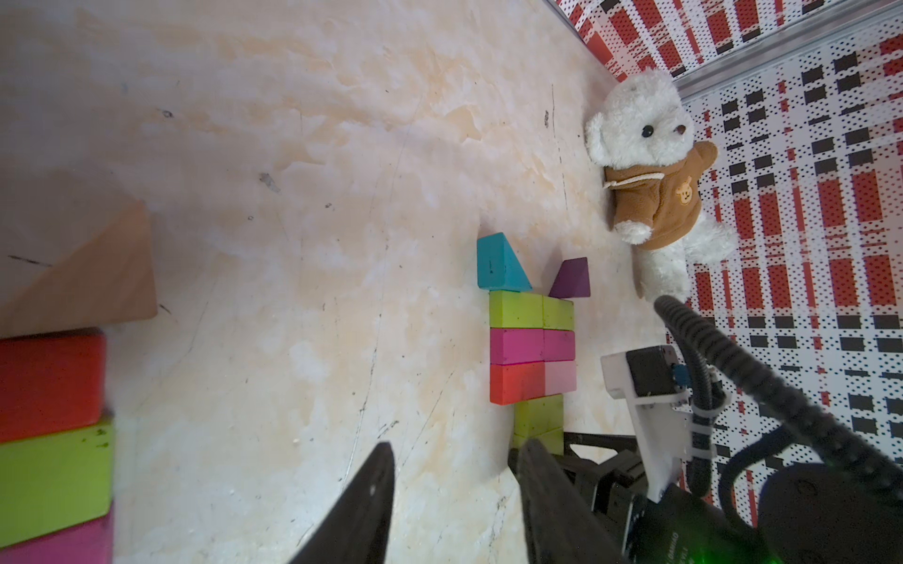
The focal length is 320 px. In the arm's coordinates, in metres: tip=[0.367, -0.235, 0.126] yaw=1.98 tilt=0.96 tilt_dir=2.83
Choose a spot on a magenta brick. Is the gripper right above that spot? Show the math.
Magenta brick: pixel (515, 345)
Where the gripper would land: (318, 408)
Gap right in the image ≈ 0.157 m
Gap up in the image ≈ 0.031 m
Image right, in the arm's axes = (cos(yaw), sin(yaw)) = (cos(1.98), sin(1.98)) = (-0.398, 0.917)
Image up, in the arm's axes = (-sin(yaw), cos(yaw)) = (-0.917, -0.398)
Move = gap right × image right + gap up × image up = 0.157 × (-0.398, 0.917) + 0.031 × (-0.917, -0.398) = (-0.091, 0.132) m
Target = tip + move = (0.367, -0.235) + (-0.091, 0.132) = (0.276, -0.103) m
Length of the move = √((-0.091)² + 0.132²) = 0.160 m
Lined up (within 0.02 m)? 0.160 ≥ 0.02, so no
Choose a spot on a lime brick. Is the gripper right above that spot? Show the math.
Lime brick: pixel (515, 308)
Where the gripper would land: (318, 408)
Gap right in the image ≈ 0.157 m
Gap up in the image ≈ 0.061 m
Image right, in the arm's axes = (cos(yaw), sin(yaw)) = (cos(1.98), sin(1.98)) = (-0.398, 0.917)
Image up, in the arm's axes = (-sin(yaw), cos(yaw)) = (-0.917, -0.398)
Move = gap right × image right + gap up × image up = 0.157 × (-0.398, 0.917) + 0.061 × (-0.917, -0.398) = (-0.118, 0.120) m
Target = tip + move = (0.367, -0.235) + (-0.118, 0.120) = (0.249, -0.115) m
Length of the move = √((-0.118)² + 0.120²) = 0.168 m
Lined up (within 0.02 m)? 0.168 ≥ 0.02, so no
